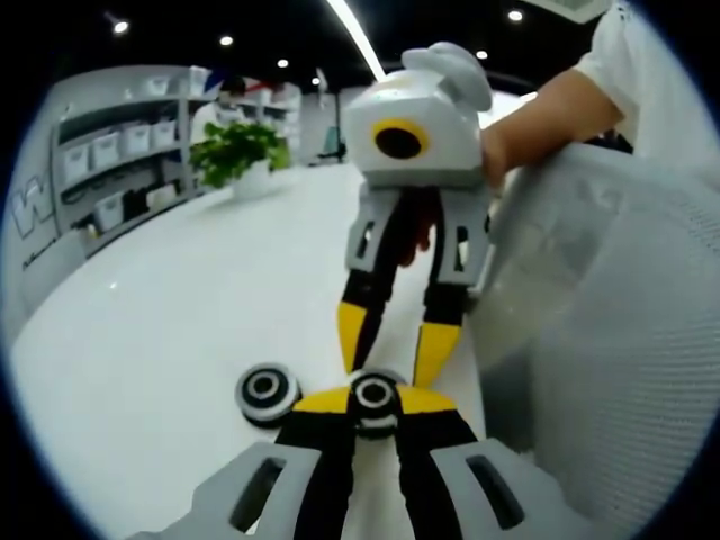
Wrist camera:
How far off is the surface at (386, 212) from the surface at (447, 379)?
(A) 7.7 centimetres
(B) 19.0 centimetres
(C) 12.1 centimetres
(D) 29.8 centimetres
=> C
Which is nearer to us in this shot, the surface at (386, 212) or the surface at (307, 286)?
(A) the surface at (386, 212)
(B) the surface at (307, 286)
=> A
The surface at (261, 347) and the surface at (230, 232): which one is nearer to the camera?
(A) the surface at (230, 232)
(B) the surface at (261, 347)
=> B
Estimate the distance from the camera to the surface at (559, 233).
(A) 27.5 centimetres
(B) 15.5 centimetres
=> B
Let me know the depth of the surface at (447, 379).
(A) 24.5 centimetres
(B) 14.8 centimetres
=> B
Along the viewing direction, how far away is the surface at (398, 306)?
(A) 22.0 centimetres
(B) 39.3 centimetres
(C) 12.3 centimetres
=> A
The surface at (230, 232) to the surface at (559, 233), how far?
(A) 25.6 centimetres
(B) 111.3 centimetres
(C) 232.4 centimetres
(D) 53.3 centimetres
=> D
